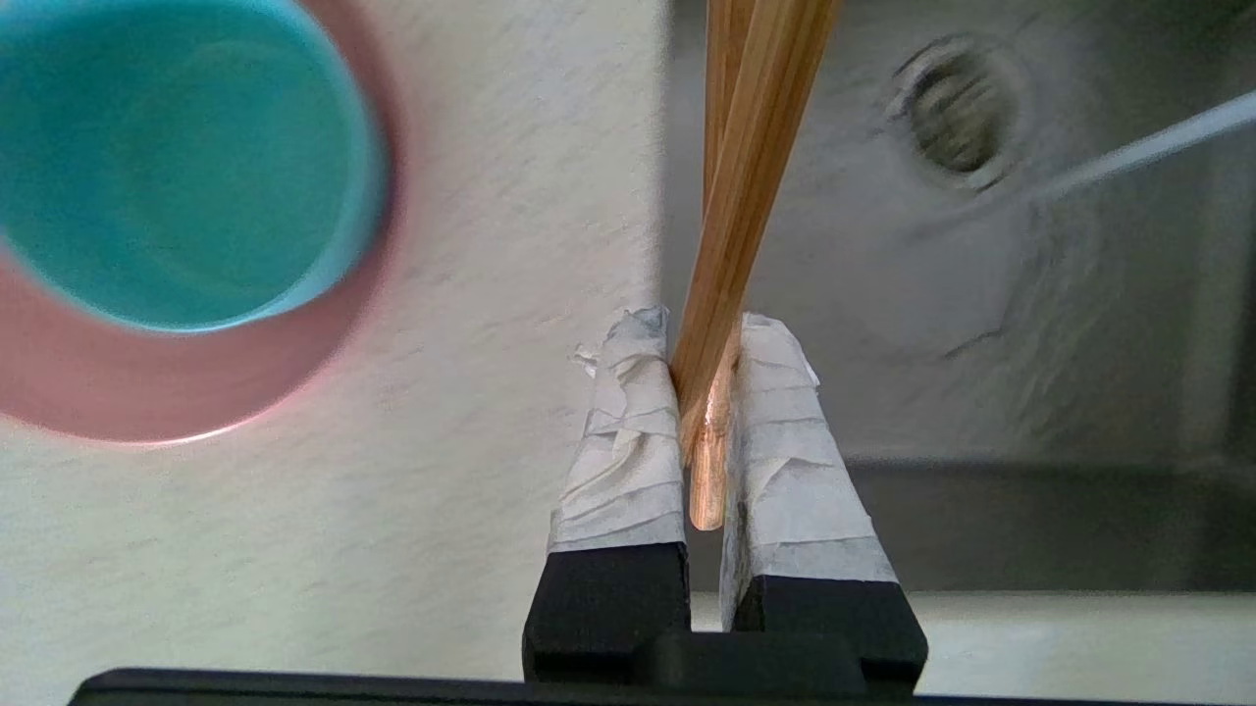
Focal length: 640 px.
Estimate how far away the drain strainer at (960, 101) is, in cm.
52.8
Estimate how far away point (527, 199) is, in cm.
25.7
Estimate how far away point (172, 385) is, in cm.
24.2
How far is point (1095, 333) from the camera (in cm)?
53.0
